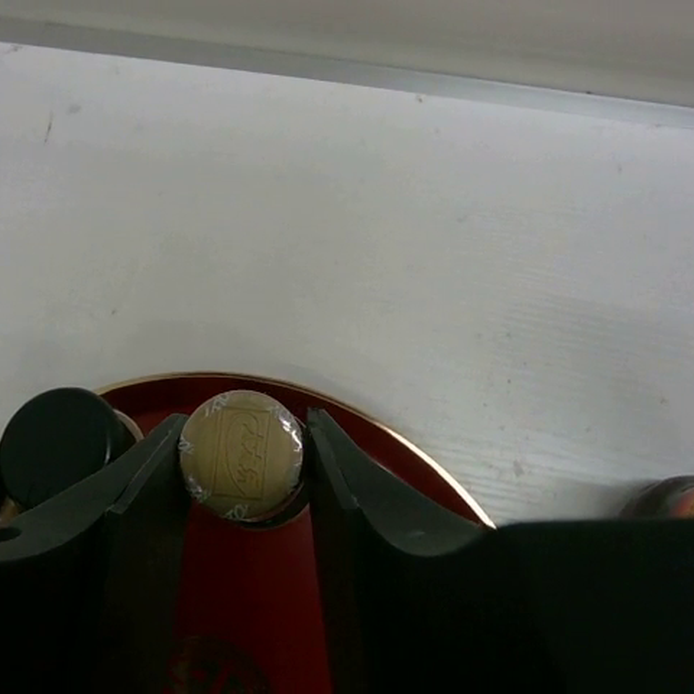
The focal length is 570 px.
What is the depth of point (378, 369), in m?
0.29
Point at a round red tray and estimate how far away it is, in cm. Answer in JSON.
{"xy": [250, 613], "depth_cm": 25.4}
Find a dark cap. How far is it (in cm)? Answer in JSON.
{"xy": [67, 433], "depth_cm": 17.7}
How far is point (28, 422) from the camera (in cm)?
18.0
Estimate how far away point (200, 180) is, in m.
0.33
